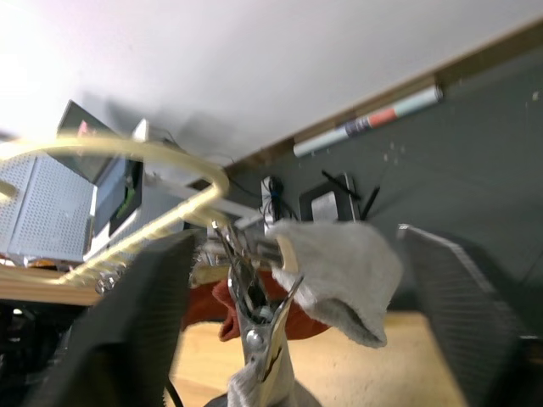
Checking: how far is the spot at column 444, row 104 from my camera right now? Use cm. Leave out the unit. 101.5
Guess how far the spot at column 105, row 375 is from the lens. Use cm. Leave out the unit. 6.0
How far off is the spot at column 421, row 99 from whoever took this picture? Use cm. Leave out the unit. 104.9
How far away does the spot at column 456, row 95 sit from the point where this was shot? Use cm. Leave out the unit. 99.7
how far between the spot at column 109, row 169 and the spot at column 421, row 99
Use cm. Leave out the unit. 114.1
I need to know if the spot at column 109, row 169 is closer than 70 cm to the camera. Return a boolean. false
